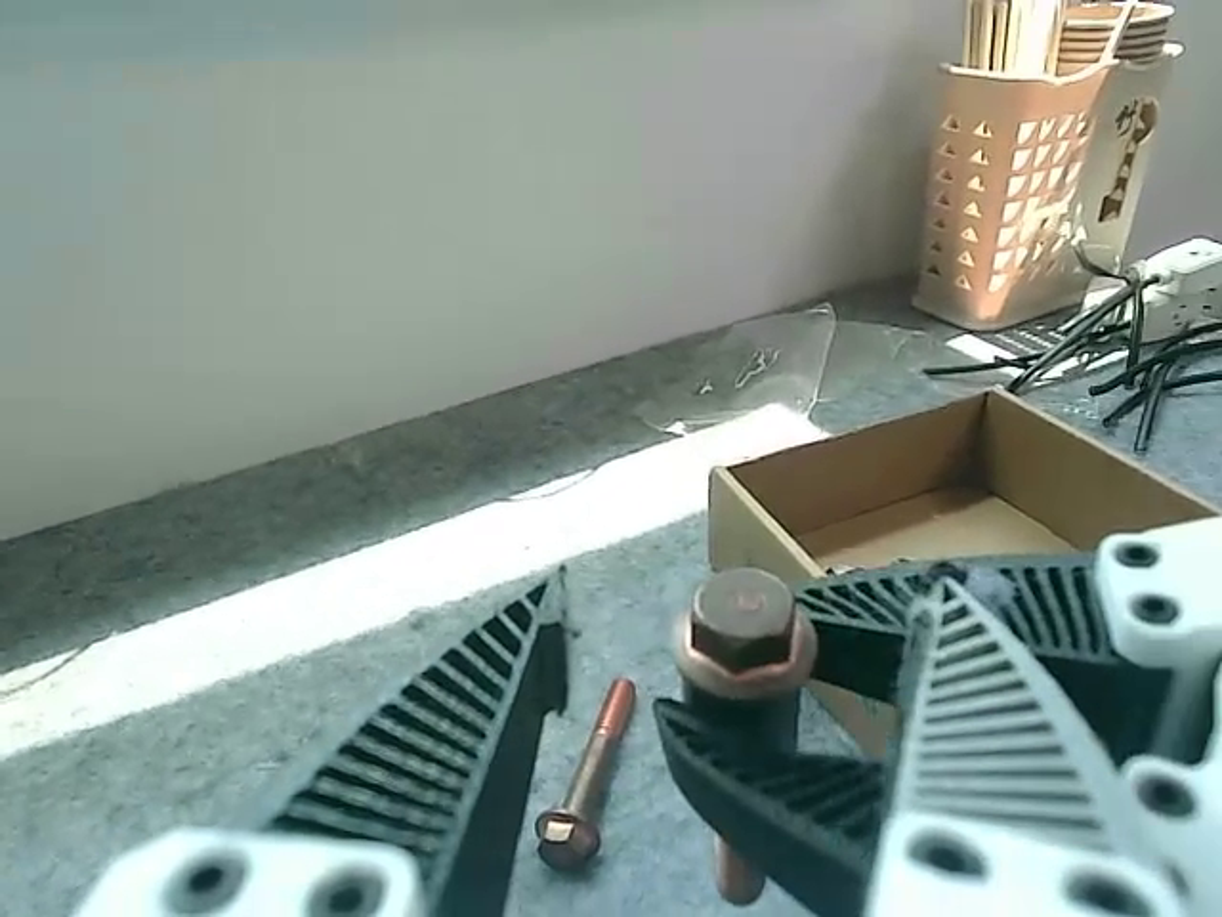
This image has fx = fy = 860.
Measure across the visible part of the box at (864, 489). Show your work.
Actual size ≈ 16.8 cm
Opposite edges: (708, 507), (1130, 460)
Apparent size = sqrt((1130 - 708)^2 + (507 - 460)^2) = 425 px
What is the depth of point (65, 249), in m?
0.38
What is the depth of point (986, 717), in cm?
9.0
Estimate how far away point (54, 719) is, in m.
0.33
